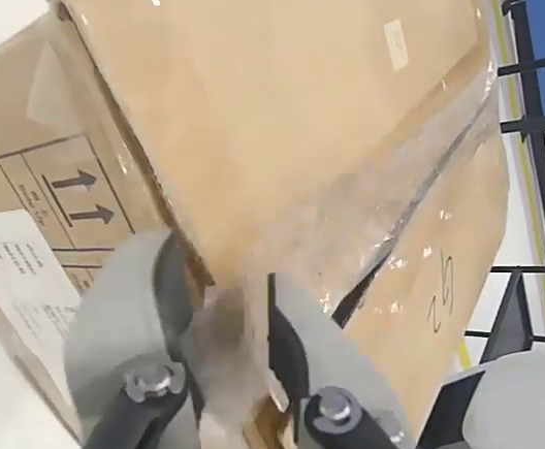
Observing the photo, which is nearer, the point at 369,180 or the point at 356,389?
the point at 356,389

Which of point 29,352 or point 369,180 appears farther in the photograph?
point 29,352

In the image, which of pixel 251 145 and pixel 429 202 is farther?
pixel 429 202

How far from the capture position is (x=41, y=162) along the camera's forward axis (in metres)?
0.137

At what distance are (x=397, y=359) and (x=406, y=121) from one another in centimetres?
10.8

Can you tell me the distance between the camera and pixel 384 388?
95 millimetres

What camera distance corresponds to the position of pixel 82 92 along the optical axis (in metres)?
0.115

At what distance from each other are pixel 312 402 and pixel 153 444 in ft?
0.096

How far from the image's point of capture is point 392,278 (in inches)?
8.55

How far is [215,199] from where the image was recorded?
13.5 centimetres

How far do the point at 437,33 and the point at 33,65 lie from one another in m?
0.209

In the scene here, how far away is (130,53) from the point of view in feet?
0.385

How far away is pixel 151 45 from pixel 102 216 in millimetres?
46

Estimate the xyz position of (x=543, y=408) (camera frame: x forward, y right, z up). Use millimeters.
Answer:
(506, 289, -194)

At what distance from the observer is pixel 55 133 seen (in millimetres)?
128

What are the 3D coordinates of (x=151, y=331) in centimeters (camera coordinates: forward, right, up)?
(9.8, -2.5, -2.2)

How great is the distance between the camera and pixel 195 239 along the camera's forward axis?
128 millimetres

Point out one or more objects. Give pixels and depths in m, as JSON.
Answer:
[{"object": "box", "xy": [301, 68], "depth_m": 0.168}]
